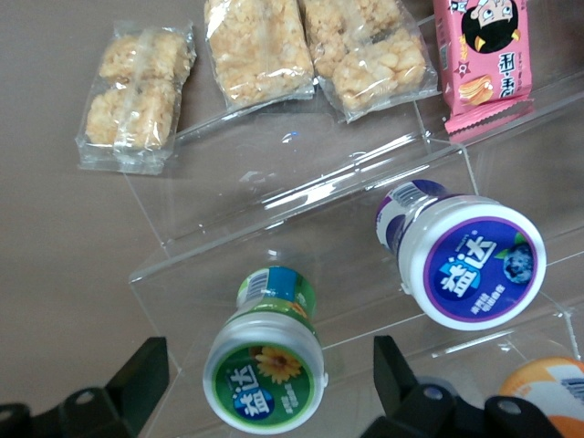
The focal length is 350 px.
Suppose the robot picks up the orange lid seen at (x=546, y=383), then the green gum. Which way does its hand move between the picks, right or left?
(a) right
(b) left

(b)

For the green gum to have a smaller x coordinate than the orange lid seen at (x=546, y=383), which way must the x-axis increase across the image: right or left?
(a) right
(b) left

(a)

